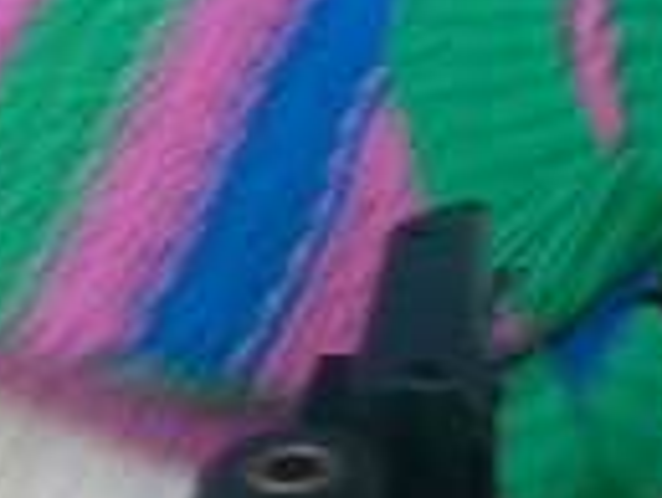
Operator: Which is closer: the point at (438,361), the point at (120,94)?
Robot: The point at (438,361)
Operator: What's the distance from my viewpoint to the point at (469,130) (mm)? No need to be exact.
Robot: ~145mm
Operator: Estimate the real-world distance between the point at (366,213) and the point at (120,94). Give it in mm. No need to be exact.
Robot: ~45mm
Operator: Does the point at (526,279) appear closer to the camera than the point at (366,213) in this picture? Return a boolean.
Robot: True
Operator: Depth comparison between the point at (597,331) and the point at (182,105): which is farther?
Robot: The point at (182,105)
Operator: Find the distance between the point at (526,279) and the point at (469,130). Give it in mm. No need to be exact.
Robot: ~27mm
